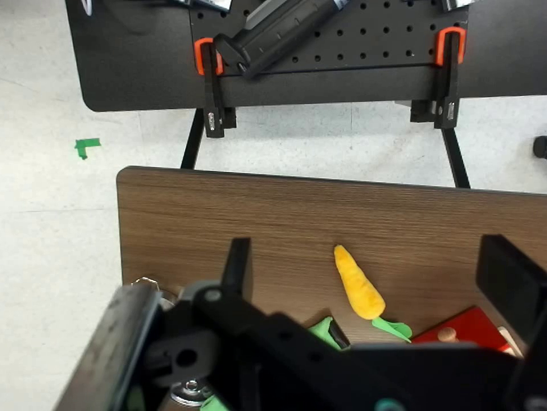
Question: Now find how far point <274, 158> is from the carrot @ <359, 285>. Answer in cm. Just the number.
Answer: 79.4

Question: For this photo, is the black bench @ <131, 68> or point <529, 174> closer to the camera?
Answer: black bench @ <131, 68>

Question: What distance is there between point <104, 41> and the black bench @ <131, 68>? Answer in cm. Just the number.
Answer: 4.2

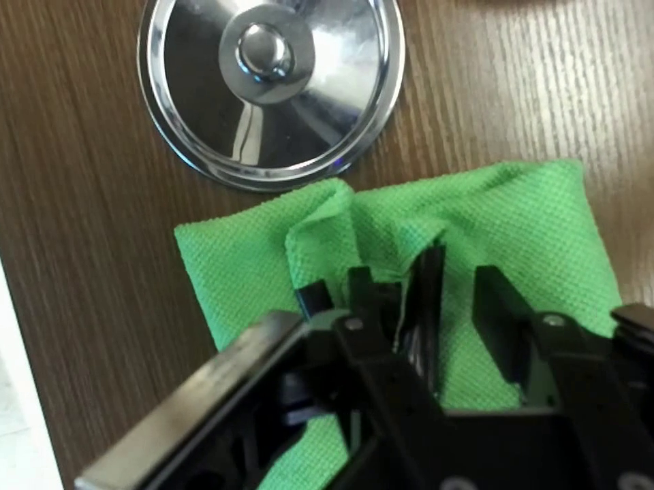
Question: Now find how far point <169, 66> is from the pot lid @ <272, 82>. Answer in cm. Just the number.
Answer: 4.1

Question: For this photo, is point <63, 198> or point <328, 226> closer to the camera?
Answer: point <328, 226>

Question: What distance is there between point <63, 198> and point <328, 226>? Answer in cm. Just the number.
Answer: 11.5

